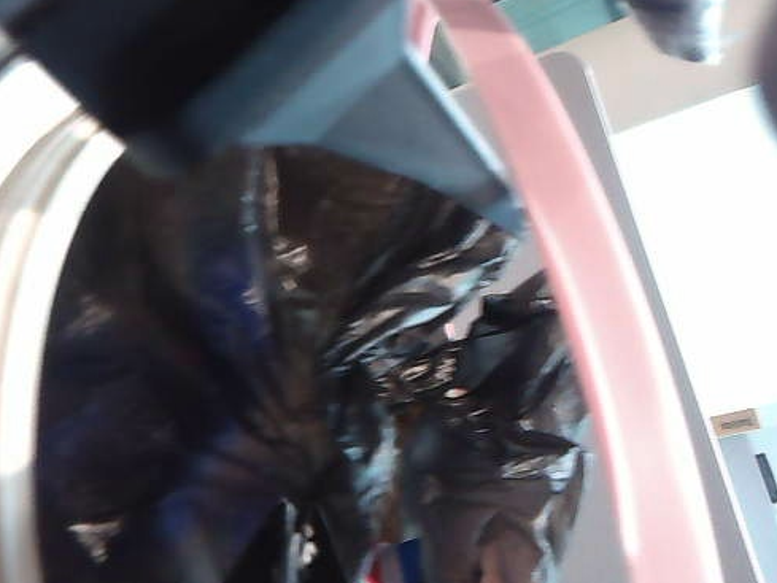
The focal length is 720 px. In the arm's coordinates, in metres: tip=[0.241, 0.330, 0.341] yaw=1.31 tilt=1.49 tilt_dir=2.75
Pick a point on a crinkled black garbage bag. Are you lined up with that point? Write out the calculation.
Crinkled black garbage bag: at (248, 351)
Spot straight below the gripper: (294, 491)
Gap right in the picture ≈ 0.018 m (as if seen from straight overhead; perspective puts the point's pixel left of the landing spot)
Gap up in the picture ≈ 0.046 m
Picture right, in the arm's axes = (cos(yaw), sin(yaw)) = (cos(1.31), sin(1.31)) = (0.258, 0.966)
Picture up, in the arm's axes = (-sin(yaw), cos(yaw)) = (-0.966, 0.258)
Move = gap right · picture right + gap up · picture up = 0.018 · (0.258, 0.966) + 0.046 · (-0.966, 0.258) = (-0.040, 0.029) m
Target = tip + move = (0.241, 0.330) + (-0.040, 0.029) = (0.201, 0.359) m
Distance to move = √((-0.040)² + 0.029²) = 0.049 m
Lined up (within 0.02 m)? 0.049 ≥ 0.02, so no
